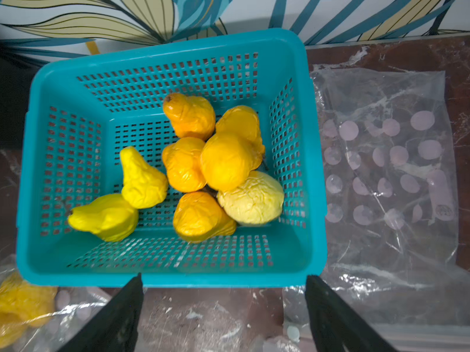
comparing the yellow fruit @ x=201, y=220 and the teal basket @ x=96, y=113, the one that's actually smaller is the yellow fruit.
In this photo, the way the yellow fruit @ x=201, y=220 must go, left or right, to reach the teal basket @ x=96, y=113 is left.
the on-screen vertical direction for getting the yellow fruit @ x=201, y=220 to the teal basket @ x=96, y=113 is up
